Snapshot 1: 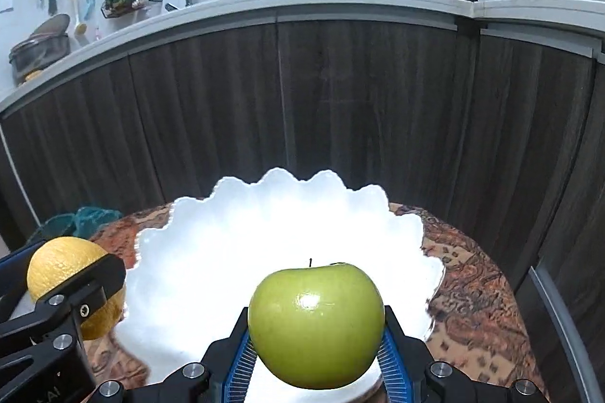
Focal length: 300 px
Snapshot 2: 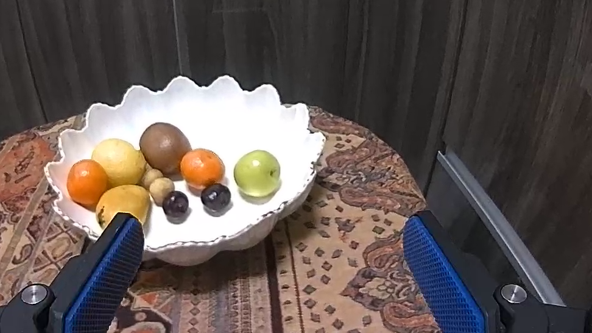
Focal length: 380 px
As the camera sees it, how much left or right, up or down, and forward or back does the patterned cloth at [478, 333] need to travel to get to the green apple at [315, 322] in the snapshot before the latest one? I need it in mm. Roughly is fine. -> 155 mm to the left, then 67 mm up, then 154 mm back
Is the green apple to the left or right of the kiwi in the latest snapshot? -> Right
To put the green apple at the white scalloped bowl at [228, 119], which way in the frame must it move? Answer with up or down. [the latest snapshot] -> Up
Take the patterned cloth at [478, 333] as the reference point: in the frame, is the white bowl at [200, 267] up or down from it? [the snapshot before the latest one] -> Up
